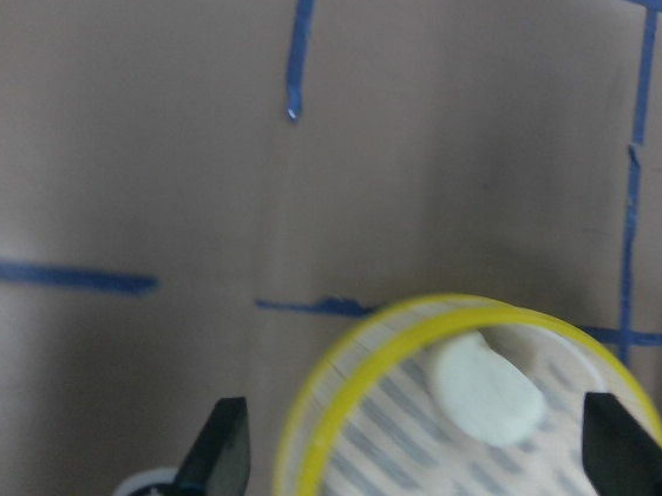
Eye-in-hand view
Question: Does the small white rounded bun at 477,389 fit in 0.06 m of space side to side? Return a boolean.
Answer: True

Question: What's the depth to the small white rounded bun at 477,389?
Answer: 0.26 m.

